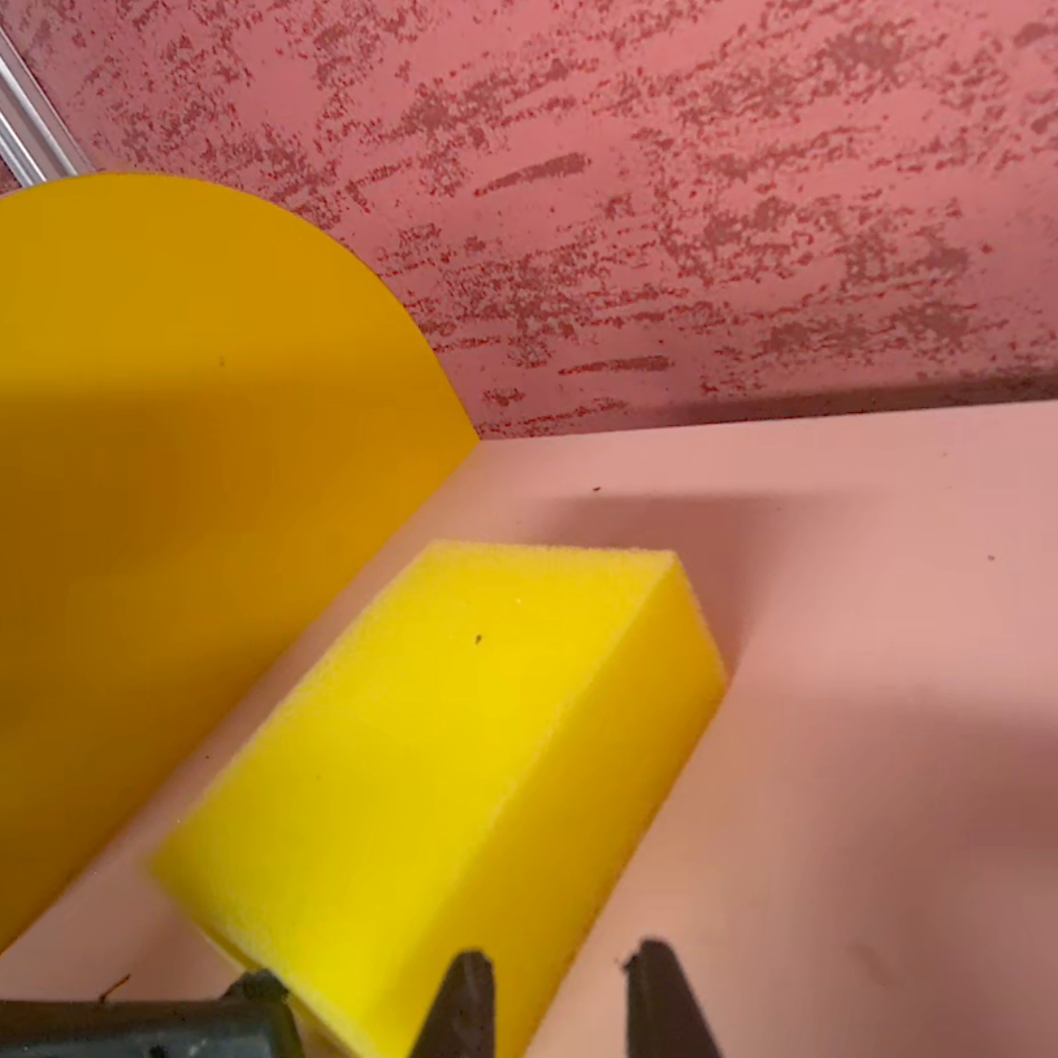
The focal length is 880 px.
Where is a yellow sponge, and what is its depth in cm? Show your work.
Position in the image: (428, 810)
Endpoints: (302, 1001), (674, 556)
Span in pixels = √((674 - 302)² + (1001 - 556)²) = 580 px
Actual span ≈ 8.6 cm
Depth = focal length × actual span / span in pixels = 880 × 8.6 / 580 = 13.0 cm
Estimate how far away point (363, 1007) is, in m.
0.115
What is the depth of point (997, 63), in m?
0.244
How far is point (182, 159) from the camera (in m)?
0.498
